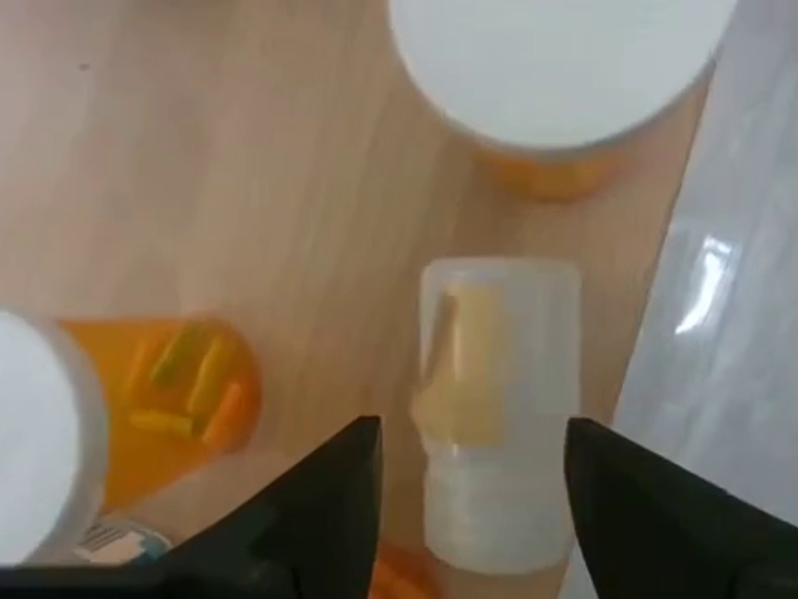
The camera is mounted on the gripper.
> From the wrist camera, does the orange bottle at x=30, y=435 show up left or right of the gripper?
left
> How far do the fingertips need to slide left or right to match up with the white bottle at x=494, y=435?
right 0.2 inches
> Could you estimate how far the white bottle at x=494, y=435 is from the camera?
approx. 5.1 inches
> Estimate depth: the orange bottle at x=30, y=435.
approx. 3.5 inches
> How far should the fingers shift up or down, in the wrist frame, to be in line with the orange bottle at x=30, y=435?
up 0.5 inches
